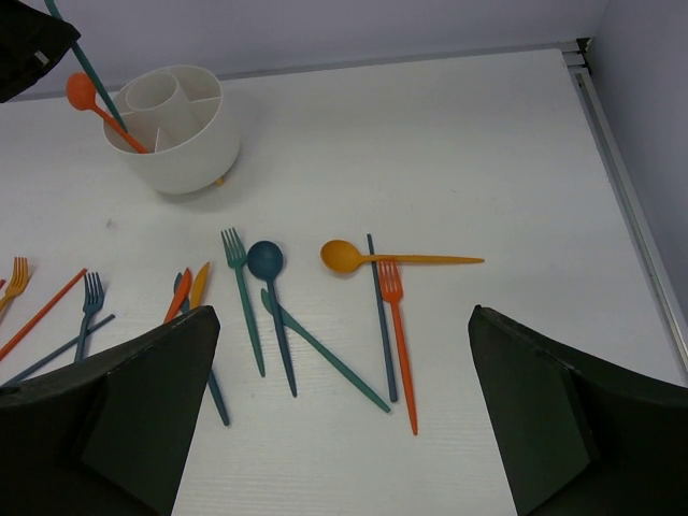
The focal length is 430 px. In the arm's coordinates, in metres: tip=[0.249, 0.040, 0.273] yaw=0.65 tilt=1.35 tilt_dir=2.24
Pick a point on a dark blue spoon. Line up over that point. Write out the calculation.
Dark blue spoon: pixel (263, 258)
Spot straight below the gripper: (378, 420)
Gap right in the picture: about -0.120 m
Gap up in the picture: about 0.171 m
Picture right, in the arm's axes = (cos(yaw), sin(yaw)) = (cos(0.65), sin(0.65)) = (0.796, 0.605)
Picture up, in the arm's axes = (-sin(yaw), cos(yaw)) = (-0.605, 0.796)
Move = gap right * picture right + gap up * picture up = -0.120 * (0.796, 0.605) + 0.171 * (-0.605, 0.796) = (-0.199, 0.064) m
Target = tip + move = (0.249, 0.040) + (-0.199, 0.064) = (0.050, 0.104) m
Length of the move = sqrt((-0.199)^2 + 0.064^2) = 0.209 m
Lined up to begin with (within 0.02 m)? 0.209 >= 0.02, so no
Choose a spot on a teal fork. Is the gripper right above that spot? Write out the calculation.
Teal fork: pixel (234, 249)
Spot straight below the gripper: (378, 420)
Gap right in the picture: about -0.160 m
Gap up in the picture: about 0.192 m
Picture right, in the arm's axes = (cos(yaw), sin(yaw)) = (cos(0.65), sin(0.65)) = (0.796, 0.605)
Picture up, in the arm's axes = (-sin(yaw), cos(yaw)) = (-0.605, 0.796)
Move = gap right * picture right + gap up * picture up = -0.160 * (0.796, 0.605) + 0.192 * (-0.605, 0.796) = (-0.244, 0.056) m
Target = tip + move = (0.249, 0.040) + (-0.244, 0.056) = (0.005, 0.096) m
Length of the move = sqrt((-0.244)^2 + 0.056^2) = 0.250 m
Lined up (within 0.02 m)? 0.250 >= 0.02, so no
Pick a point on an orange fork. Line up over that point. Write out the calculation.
Orange fork: pixel (390, 280)
Spot straight below the gripper: (378, 420)
Gap right in the picture: about 0.020 m
Gap up in the picture: about 0.142 m
Picture right, in the arm's axes = (cos(yaw), sin(yaw)) = (cos(0.65), sin(0.65)) = (0.796, 0.605)
Picture up, in the arm's axes = (-sin(yaw), cos(yaw)) = (-0.605, 0.796)
Move = gap right * picture right + gap up * picture up = 0.020 * (0.796, 0.605) + 0.142 * (-0.605, 0.796) = (-0.070, 0.125) m
Target = tip + move = (0.249, 0.040) + (-0.070, 0.125) = (0.179, 0.165) m
Length of the move = sqrt((-0.070)^2 + 0.125^2) = 0.143 m
Lined up to begin with (within 0.02 m)? 0.143 >= 0.02, so no
